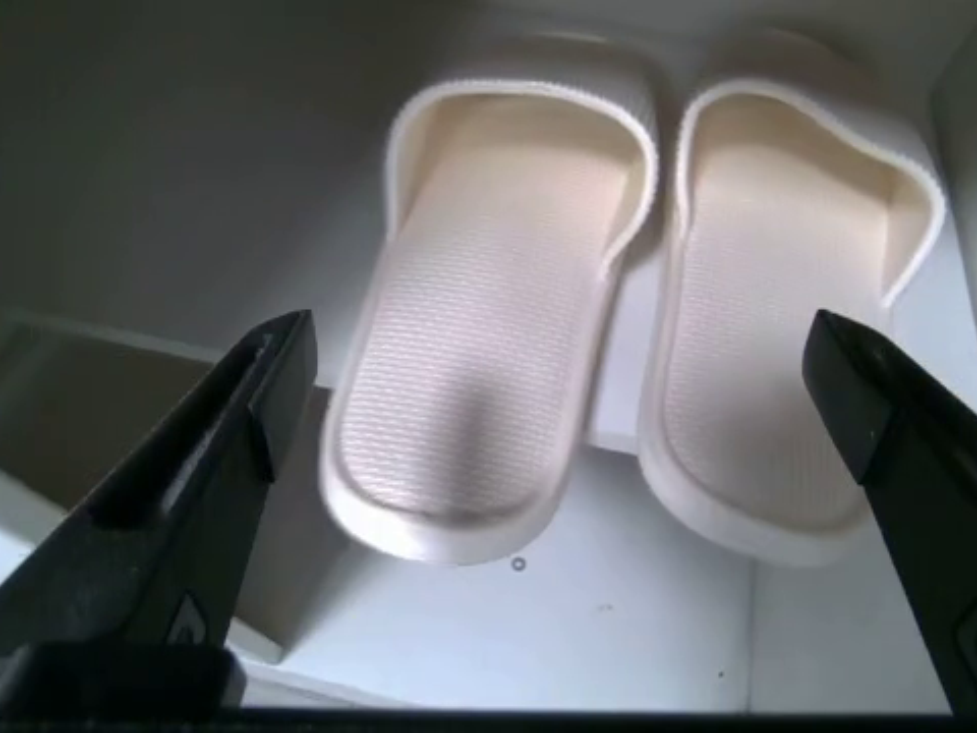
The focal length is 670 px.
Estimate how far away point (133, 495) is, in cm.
8.0
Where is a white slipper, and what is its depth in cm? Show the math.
Pixel: (520, 145)
Opposite edges: (376, 271), (603, 322)
Apparent span = √((603 − 376)² + (322 − 271)²) = 233 px
Physical span ≈ 7.4 cm
Depth = focal length × physical span ÷ apparent span = 670 × 7.4 ÷ 233 = 21.3 cm
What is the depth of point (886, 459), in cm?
10.0
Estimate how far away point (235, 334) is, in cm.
22.0
